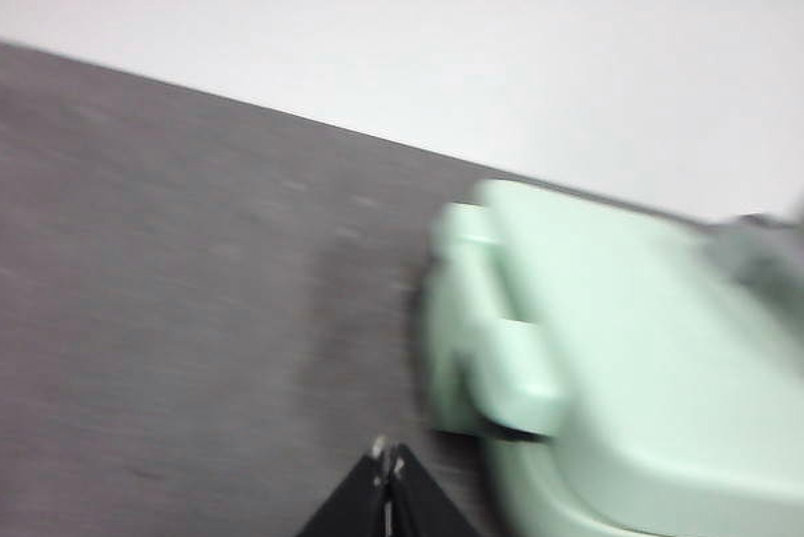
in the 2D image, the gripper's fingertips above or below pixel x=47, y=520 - Above.
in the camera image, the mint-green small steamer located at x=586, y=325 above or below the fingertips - Above.
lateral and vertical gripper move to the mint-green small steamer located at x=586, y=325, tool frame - Right 8.6 centimeters, then down 2.4 centimeters.
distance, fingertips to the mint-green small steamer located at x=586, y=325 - 16.9 centimeters.
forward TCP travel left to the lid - 8.3 centimeters.
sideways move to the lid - Right 10.3 centimeters.
